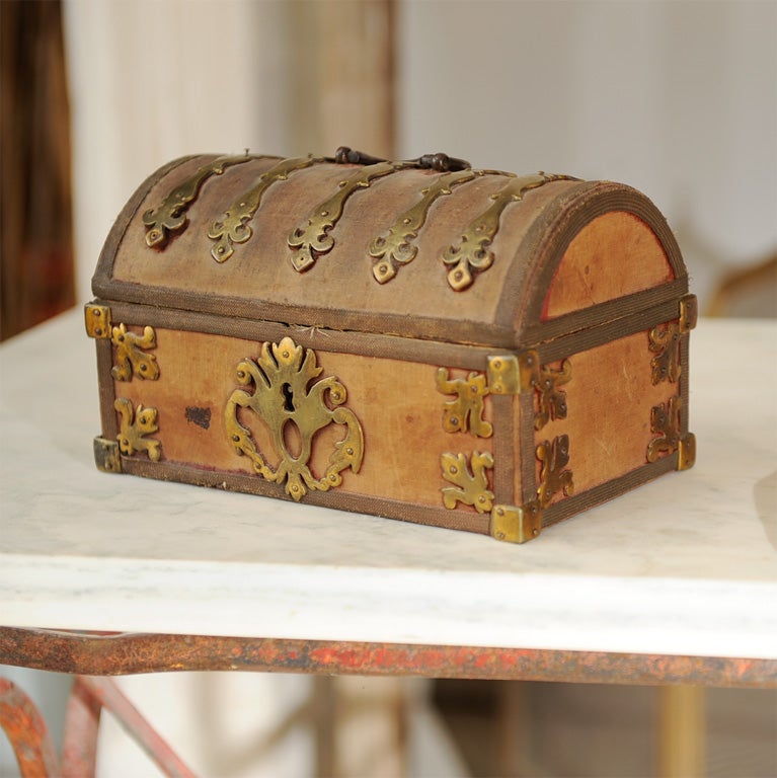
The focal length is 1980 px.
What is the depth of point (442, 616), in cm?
83.4
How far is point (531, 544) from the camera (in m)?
0.868
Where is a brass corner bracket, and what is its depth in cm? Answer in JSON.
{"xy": [516, 523], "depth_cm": 86.4}
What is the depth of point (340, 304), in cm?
89.1
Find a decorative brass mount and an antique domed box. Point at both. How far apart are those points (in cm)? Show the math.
Decorative brass mount: at (294, 416), depth ~ 91.8 cm
Antique domed box: at (394, 335), depth ~ 87.8 cm
Offset across the image ~ 5.9 cm
Depth offset = 91.8 - 87.8 = 4.0 cm
Distance = sqrt(offset across the image**2 + depth offset**2) = sqrt(5.9**2 + 4.0**2) = 7.1 cm
